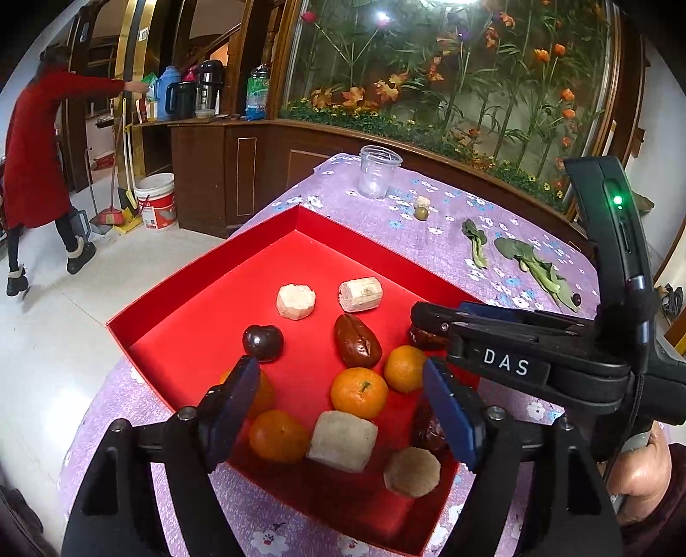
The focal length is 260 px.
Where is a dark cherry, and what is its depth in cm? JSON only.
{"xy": [263, 342], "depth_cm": 16.9}
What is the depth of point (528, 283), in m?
0.363
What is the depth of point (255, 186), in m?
1.412
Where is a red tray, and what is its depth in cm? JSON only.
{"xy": [206, 274], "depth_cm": 20.5}
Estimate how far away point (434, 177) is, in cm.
120.2
